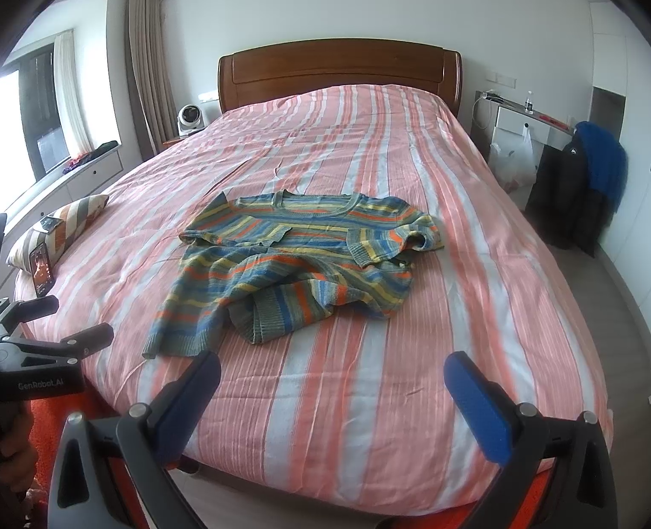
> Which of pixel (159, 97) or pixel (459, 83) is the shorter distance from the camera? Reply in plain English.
Pixel (459, 83) is nearer the lens.
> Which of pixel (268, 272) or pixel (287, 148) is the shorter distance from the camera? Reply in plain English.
Pixel (268, 272) is nearer the lens.
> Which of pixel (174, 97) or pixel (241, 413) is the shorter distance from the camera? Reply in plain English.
Pixel (241, 413) is nearer the lens.
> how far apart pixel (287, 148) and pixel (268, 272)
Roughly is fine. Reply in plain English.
That's roughly 0.7 m.
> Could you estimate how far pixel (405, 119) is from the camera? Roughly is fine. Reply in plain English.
Roughly 1.3 m.
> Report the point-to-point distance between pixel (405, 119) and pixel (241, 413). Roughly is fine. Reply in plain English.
approx 1.5 m
